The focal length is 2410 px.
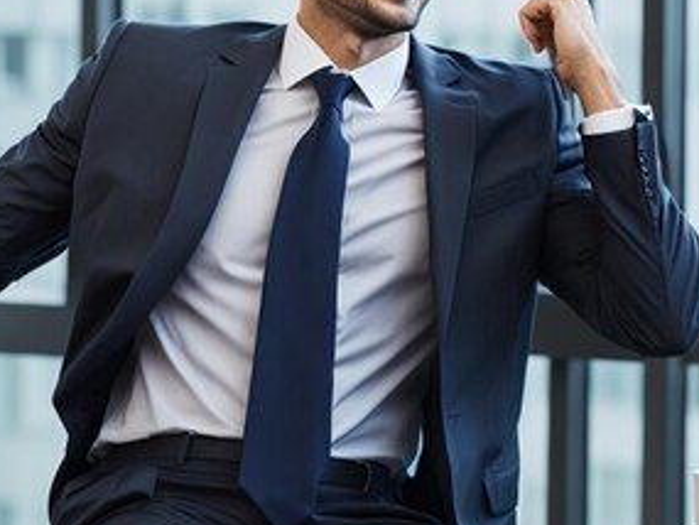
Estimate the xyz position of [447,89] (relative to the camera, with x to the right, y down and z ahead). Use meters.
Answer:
(0.12, -0.21, 2.93)

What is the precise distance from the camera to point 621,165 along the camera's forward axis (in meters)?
2.76

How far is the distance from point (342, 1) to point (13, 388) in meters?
2.24

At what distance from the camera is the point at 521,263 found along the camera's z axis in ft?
9.44

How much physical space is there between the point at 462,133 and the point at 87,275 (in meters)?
0.48

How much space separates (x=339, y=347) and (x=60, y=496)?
0.38 metres

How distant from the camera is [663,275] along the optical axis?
2.81 meters

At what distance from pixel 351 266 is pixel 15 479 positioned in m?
2.33

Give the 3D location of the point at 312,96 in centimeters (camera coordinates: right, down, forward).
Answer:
(-4, -20, 291)

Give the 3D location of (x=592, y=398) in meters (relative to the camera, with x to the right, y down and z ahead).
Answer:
(0.37, 0.21, 3.62)

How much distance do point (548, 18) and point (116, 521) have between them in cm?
80

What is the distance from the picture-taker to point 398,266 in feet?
9.34

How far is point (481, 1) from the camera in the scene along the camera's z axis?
3928 millimetres

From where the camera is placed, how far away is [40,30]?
4.80 m

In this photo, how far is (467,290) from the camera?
111 inches

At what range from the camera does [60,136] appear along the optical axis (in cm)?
299

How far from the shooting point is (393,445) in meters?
2.84

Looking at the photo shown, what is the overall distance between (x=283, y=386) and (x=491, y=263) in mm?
298
